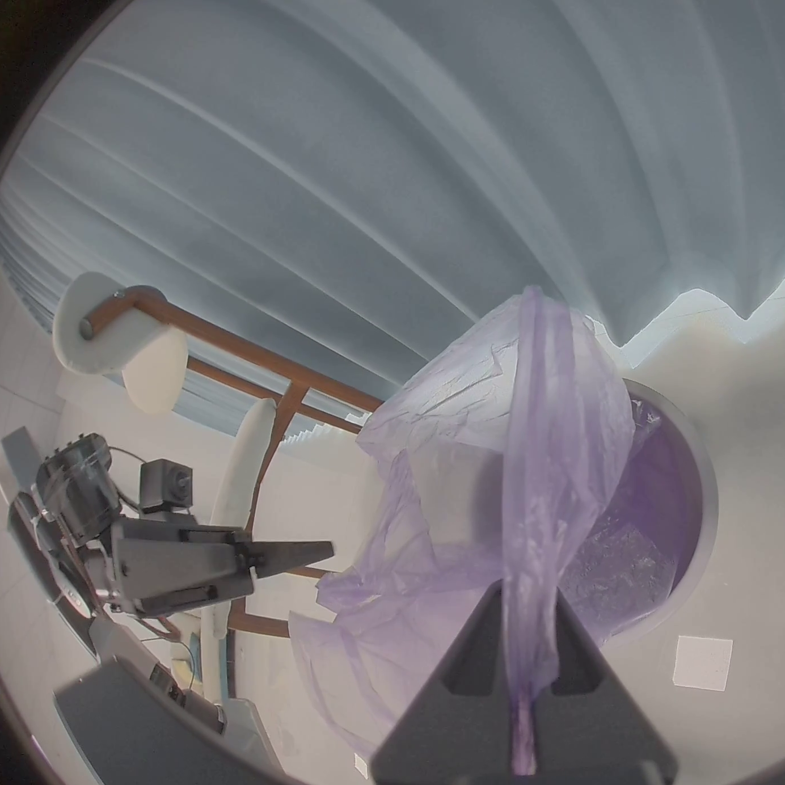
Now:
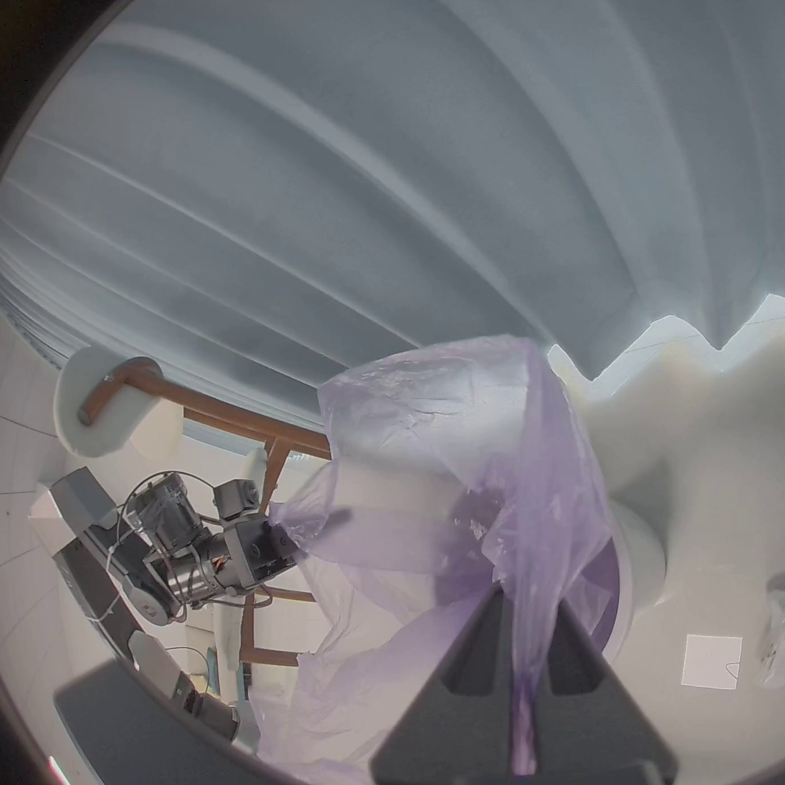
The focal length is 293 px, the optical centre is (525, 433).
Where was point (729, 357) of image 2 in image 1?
[753, 329]
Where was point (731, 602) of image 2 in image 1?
[763, 562]
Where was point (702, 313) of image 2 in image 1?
[732, 282]
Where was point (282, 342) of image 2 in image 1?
[300, 296]
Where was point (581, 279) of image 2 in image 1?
[623, 240]
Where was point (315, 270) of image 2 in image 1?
[360, 205]
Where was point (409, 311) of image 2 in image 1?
[448, 260]
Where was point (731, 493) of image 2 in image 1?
[759, 454]
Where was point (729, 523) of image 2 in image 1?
[758, 483]
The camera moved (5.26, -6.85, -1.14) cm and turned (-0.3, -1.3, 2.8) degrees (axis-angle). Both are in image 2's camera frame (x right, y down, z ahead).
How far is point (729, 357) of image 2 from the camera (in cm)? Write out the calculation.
Match in image 1: (753, 329)
Lens distortion: too large to triangulate
Depth ~ 38.8 cm
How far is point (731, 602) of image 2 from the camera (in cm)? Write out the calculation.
Match in image 1: (763, 562)
Lens distortion: too large to triangulate
Depth ~ 29.4 cm
